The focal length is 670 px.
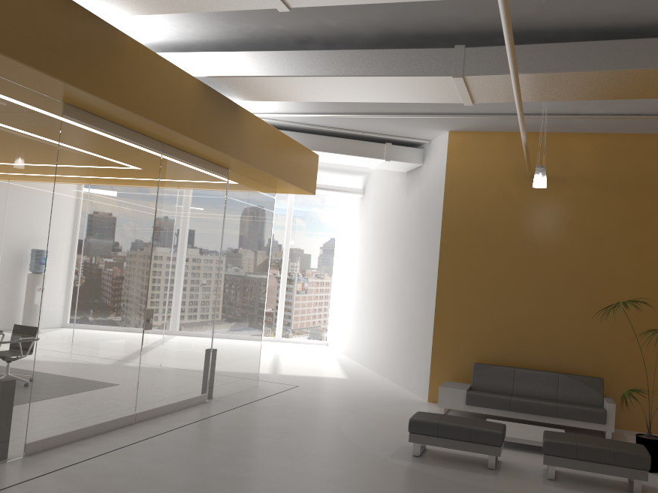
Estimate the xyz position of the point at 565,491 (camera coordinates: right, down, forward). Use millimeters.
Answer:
(2288, 2378, 6478)

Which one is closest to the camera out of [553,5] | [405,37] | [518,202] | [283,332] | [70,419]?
[553,5]

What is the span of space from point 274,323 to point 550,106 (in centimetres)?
1116

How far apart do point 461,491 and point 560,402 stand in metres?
3.84

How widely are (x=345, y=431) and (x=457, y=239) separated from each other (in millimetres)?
4102

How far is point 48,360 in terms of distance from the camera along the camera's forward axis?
6.29 m

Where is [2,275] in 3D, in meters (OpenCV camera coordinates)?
(-2.78, 0.25, 5.68)

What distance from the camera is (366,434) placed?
8200 mm

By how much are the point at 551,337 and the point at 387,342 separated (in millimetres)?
3756

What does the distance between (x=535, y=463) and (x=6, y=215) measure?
6.02 m

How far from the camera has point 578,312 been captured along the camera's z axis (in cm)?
1030

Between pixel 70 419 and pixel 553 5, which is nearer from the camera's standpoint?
pixel 553 5

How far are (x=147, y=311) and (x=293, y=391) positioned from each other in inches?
147

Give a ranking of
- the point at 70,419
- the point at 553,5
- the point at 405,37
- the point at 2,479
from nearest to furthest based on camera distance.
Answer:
the point at 2,479, the point at 553,5, the point at 70,419, the point at 405,37

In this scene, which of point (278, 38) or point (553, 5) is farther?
point (278, 38)

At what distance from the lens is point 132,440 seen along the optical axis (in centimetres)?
694

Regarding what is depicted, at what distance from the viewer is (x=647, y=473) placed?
656cm

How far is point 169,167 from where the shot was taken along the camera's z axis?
803 cm

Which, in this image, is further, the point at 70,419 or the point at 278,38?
the point at 278,38

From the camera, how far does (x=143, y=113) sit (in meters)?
6.61

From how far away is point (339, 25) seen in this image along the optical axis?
6.93m

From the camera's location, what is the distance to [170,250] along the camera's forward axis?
8186 mm

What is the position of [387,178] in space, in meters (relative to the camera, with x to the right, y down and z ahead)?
(1.28, -1.49, 14.45)
